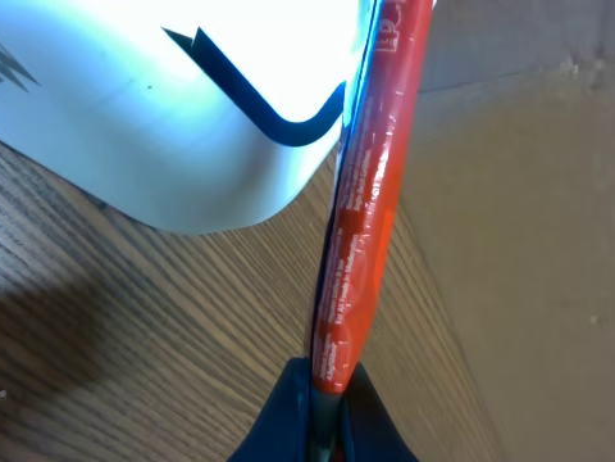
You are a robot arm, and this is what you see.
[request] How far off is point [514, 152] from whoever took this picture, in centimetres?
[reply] Depth: 22 cm.
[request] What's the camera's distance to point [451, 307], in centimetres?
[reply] I'd estimate 35 cm.
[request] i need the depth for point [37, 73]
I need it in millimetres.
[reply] 82 mm or so.
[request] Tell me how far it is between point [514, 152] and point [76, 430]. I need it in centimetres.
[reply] Best guess: 23 cm.
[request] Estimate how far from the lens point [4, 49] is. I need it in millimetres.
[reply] 78 mm or so.
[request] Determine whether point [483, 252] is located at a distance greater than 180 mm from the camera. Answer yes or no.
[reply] Yes
